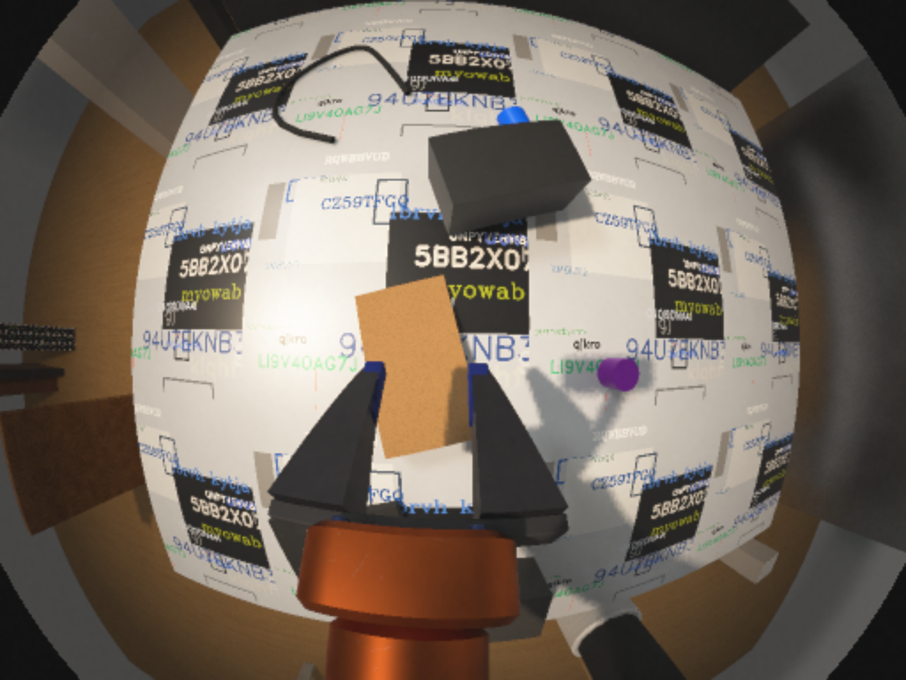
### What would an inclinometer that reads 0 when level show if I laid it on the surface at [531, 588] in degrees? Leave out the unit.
89

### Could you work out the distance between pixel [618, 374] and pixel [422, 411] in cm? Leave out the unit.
14

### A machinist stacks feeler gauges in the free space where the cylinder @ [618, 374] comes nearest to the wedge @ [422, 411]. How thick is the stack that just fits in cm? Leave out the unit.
10

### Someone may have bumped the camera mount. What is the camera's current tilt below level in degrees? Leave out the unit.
86

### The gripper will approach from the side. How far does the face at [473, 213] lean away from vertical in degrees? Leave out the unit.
0

